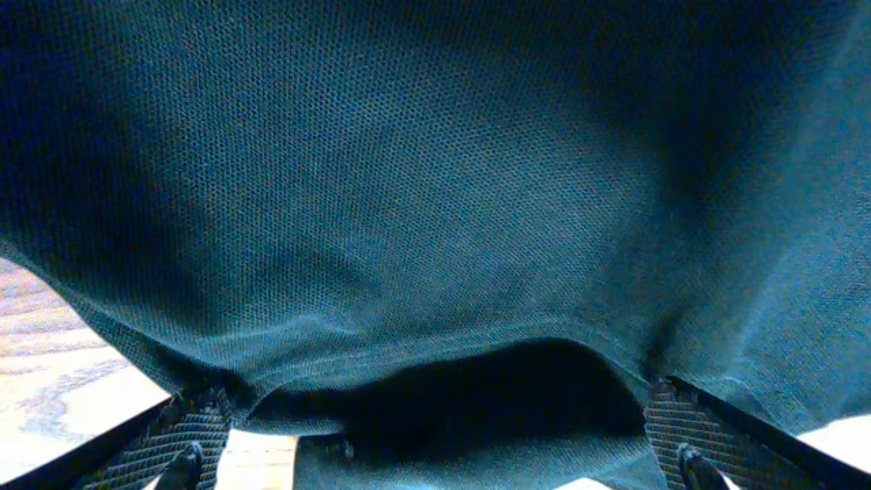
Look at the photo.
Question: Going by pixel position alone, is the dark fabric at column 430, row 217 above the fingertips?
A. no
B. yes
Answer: B.

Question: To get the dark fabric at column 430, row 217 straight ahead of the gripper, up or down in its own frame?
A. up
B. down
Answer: A.

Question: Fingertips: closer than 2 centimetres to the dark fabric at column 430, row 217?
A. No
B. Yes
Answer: A.

